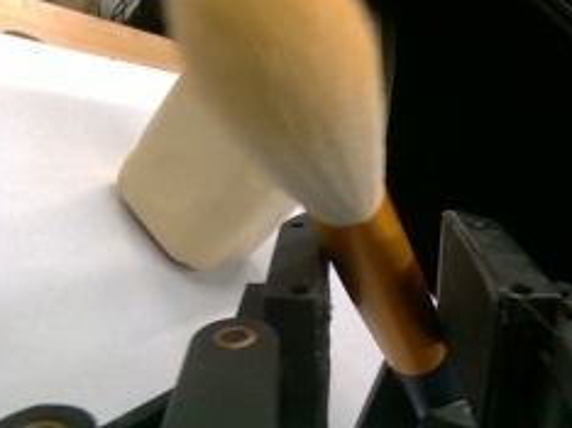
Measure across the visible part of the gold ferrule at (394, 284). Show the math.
True size ≈ 1.5 cm
Opposite edges: (354, 302), (421, 273)
Size in the image = √((421 − 354)² + (302 − 273)²) = 73 px
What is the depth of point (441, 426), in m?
0.115
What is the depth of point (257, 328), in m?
0.075
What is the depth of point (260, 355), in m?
0.070
